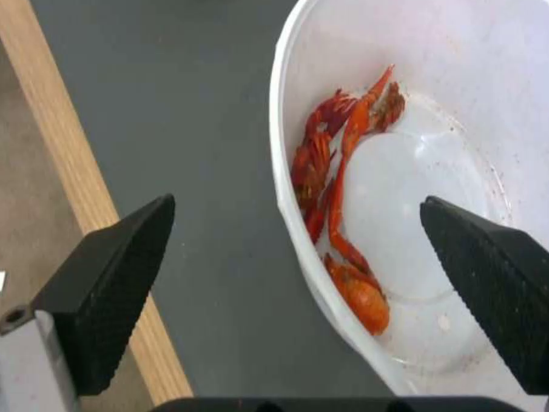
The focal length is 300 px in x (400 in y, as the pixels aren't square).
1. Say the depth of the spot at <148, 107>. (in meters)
roughly 0.249 m
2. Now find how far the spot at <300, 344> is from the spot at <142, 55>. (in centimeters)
roughly 23.1 cm
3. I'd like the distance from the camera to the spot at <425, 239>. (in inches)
roughly 9.3 in
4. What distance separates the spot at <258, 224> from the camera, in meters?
roughly 0.228 m
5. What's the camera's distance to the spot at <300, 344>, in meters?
roughly 0.205 m
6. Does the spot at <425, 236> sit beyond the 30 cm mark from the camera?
nope
